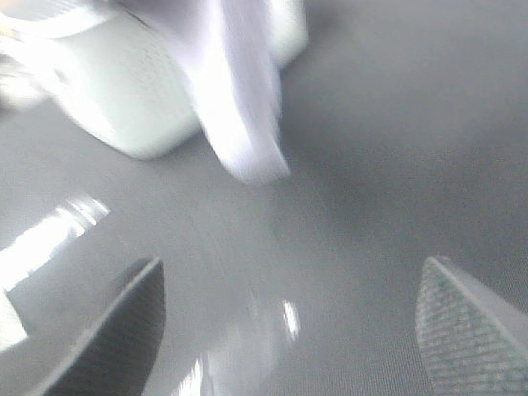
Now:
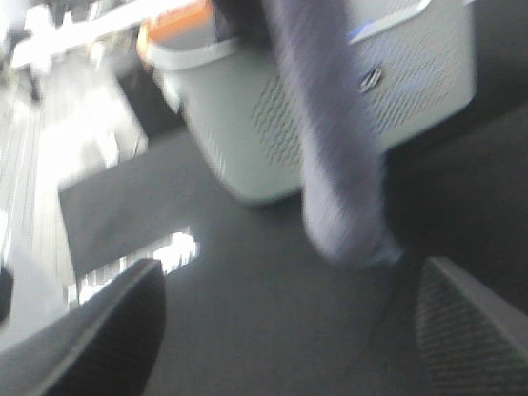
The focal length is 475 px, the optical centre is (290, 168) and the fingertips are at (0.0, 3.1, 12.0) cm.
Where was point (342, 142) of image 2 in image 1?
[255, 79]
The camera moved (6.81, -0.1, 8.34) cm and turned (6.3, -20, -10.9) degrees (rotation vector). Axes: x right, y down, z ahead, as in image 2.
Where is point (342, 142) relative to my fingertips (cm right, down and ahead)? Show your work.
Same point in image 1: (255, 79)
Lens distortion: small
With the camera's turn undone = (255, 79) rotated by (-6.3, 20, 10.9) degrees = (436, 141)
Shift in x = 436 − 342 = 94 px
Pixels from centre = 436 − 290 = 146 px
Depth = (focal length × move right − pixels from centre × move ahead) / shift = (475 × 6.81 − 146 × 8.34) / 94 = (3234.75 − 1217.64) / 94 = 2017.11 / 94 = 21.5 cm
Right of the camera = (x − centre x) × depth / focal length = (342 − 290) × 21.5 / 475 = 2.4 cm
Down from the camera = (y − centre y) × depth / focal length = (142 − 168) × 21.5 / 475 = -1.2 cm
From the fingertips = (right, down, depth) − fingertips = (2.4, -1.2, 21.5) − (0.0, 3.1, 12.0) = (2.4, -4.3, 9.5) cm
Between the fingers? no
